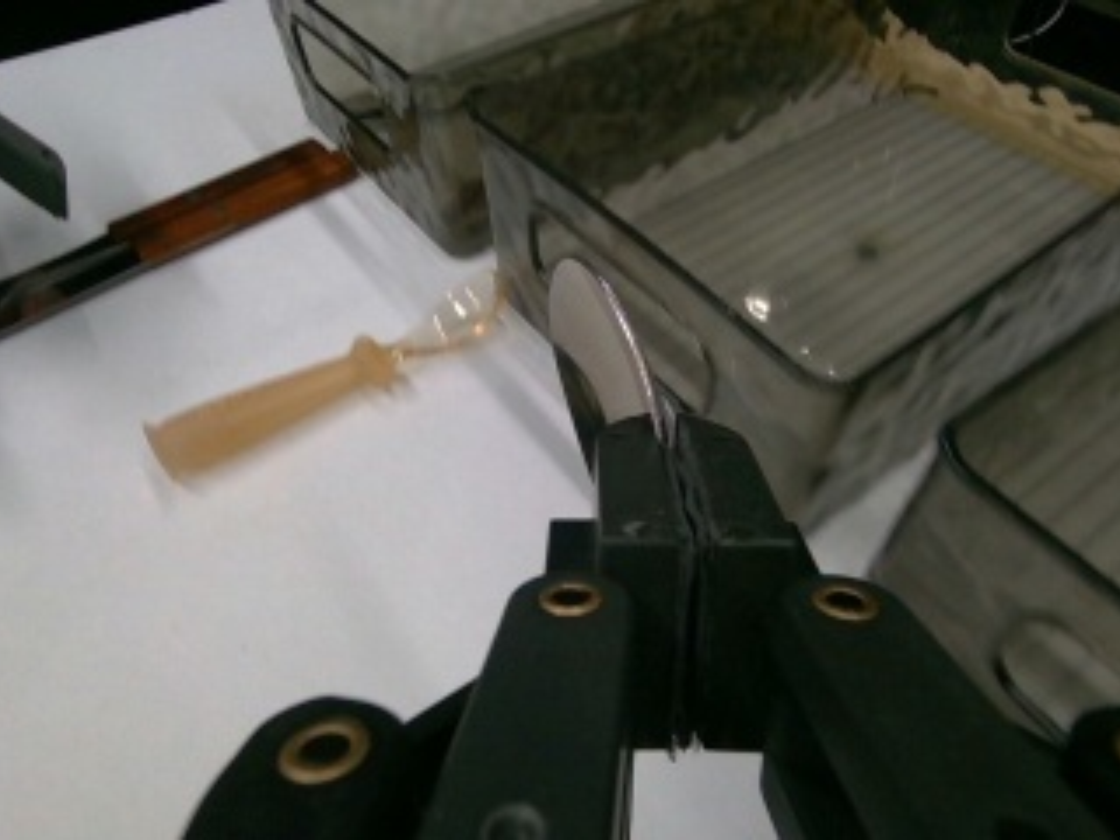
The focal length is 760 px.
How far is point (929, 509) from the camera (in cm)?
16.1
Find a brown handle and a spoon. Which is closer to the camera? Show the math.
Brown handle: at (302, 169), depth ≈ 33.9 cm
Spoon: at (236, 421), depth ≈ 24.4 cm
Comparison: 24.4 < 33.9
Closer: spoon
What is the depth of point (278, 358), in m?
0.279
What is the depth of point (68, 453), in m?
0.256
